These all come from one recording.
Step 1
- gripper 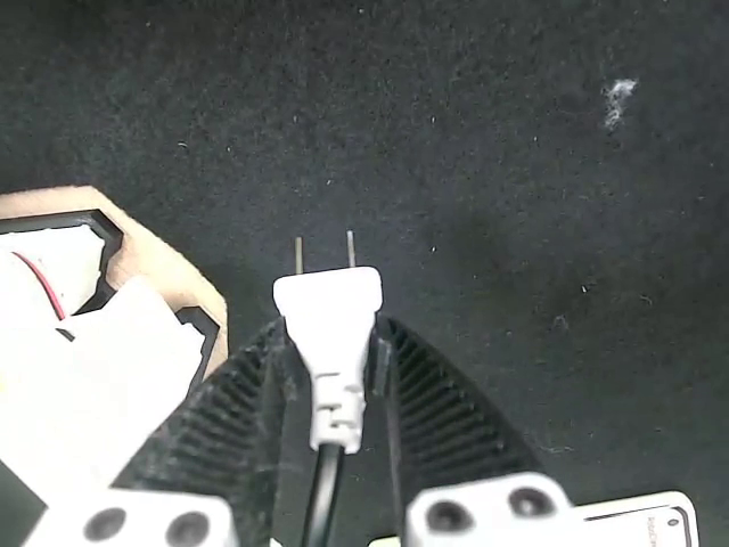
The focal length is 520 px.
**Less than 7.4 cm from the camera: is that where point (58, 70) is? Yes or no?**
No

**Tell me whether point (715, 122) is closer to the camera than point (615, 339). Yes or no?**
Yes

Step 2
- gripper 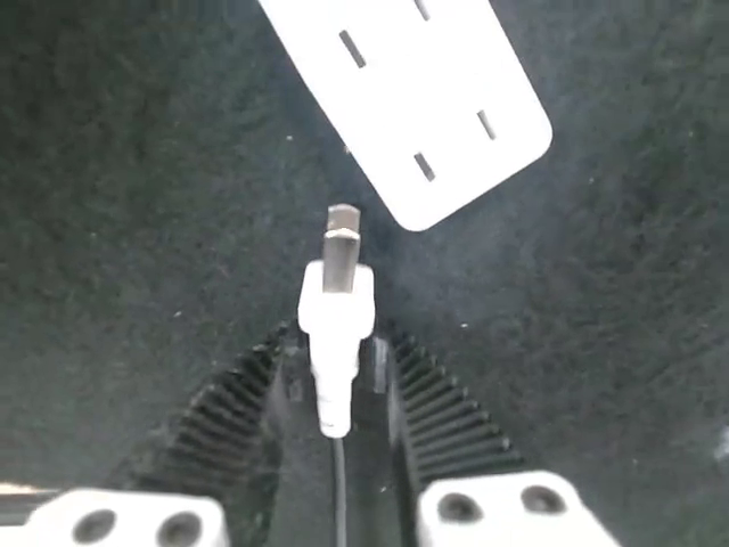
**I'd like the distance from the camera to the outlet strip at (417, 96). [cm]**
8.5 cm

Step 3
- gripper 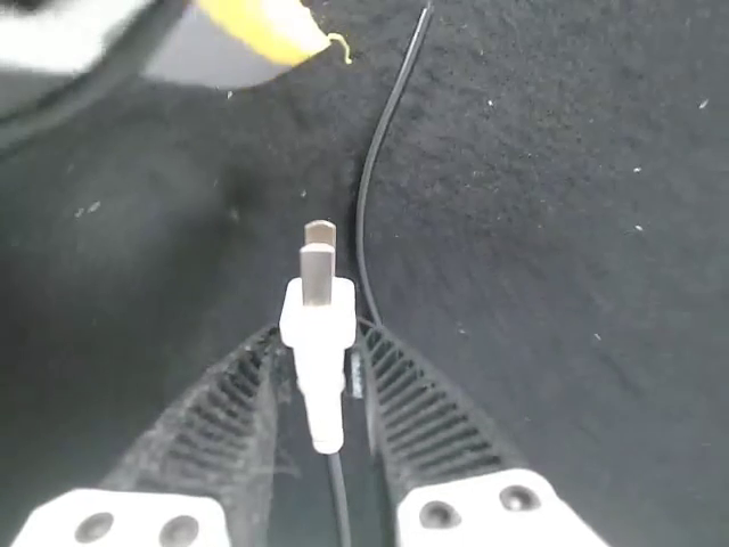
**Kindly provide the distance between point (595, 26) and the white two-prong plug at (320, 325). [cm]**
17.1 cm

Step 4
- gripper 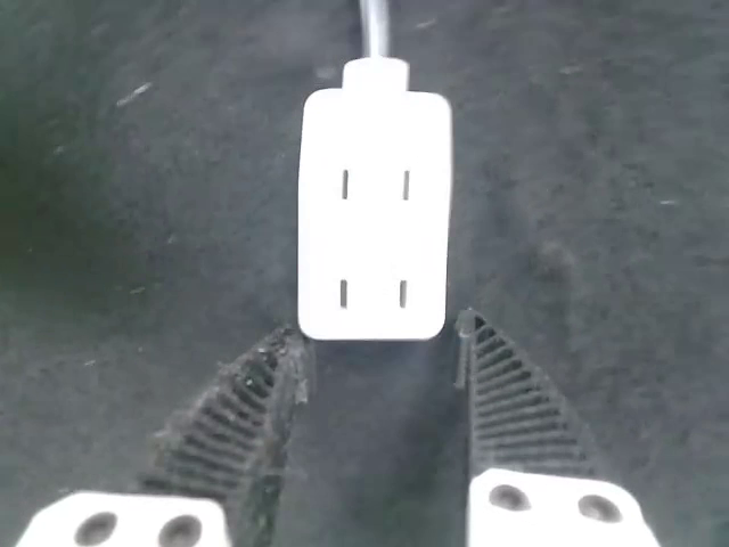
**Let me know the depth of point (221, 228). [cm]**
12.0 cm

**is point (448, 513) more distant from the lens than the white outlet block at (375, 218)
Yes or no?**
Yes

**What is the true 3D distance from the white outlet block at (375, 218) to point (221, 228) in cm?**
3.8 cm

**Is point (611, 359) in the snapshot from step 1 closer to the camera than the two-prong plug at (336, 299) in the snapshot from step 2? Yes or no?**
No

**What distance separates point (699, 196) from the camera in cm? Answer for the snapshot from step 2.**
11.2 cm

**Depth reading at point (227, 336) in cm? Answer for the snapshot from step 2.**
12.1 cm

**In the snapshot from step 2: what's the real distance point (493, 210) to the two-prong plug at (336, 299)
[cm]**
3.9 cm

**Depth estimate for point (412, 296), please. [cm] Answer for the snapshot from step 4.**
11.0 cm

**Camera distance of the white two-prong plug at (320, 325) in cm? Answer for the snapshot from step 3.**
11.6 cm

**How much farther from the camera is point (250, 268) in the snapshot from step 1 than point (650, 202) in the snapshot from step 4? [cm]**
7.5 cm

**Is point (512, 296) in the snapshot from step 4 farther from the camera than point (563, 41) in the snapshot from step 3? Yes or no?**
No

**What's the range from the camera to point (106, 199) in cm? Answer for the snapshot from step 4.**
11.8 cm

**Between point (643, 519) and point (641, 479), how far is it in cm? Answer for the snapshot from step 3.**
1.4 cm

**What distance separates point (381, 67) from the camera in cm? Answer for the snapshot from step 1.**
16.2 cm

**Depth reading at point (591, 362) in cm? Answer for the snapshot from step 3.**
19.1 cm

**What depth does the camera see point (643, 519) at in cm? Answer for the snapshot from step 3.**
19.1 cm

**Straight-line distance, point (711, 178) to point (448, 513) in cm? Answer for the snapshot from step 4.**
10.4 cm

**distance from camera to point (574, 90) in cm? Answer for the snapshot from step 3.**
19.9 cm

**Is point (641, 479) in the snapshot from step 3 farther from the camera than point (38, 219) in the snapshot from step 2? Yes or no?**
Yes

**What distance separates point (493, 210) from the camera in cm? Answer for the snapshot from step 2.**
11.1 cm

